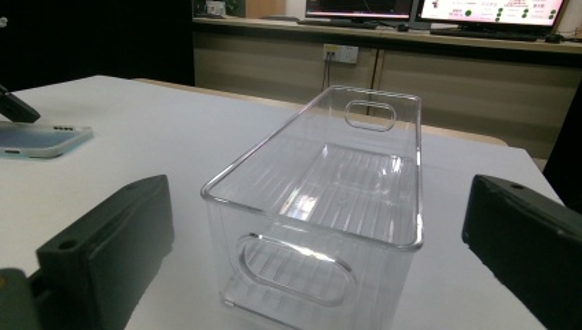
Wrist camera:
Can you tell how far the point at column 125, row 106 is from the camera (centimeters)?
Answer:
That's 47.2 centimeters.
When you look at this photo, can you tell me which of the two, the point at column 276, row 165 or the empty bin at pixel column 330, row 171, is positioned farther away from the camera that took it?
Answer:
The empty bin at pixel column 330, row 171 is the more distant one.
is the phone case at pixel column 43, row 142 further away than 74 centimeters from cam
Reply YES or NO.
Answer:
NO.
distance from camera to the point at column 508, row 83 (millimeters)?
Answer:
1297 millimeters.
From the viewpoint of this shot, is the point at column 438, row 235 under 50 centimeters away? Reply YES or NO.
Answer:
YES.
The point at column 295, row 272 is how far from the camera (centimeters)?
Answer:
That's 18.6 centimeters.
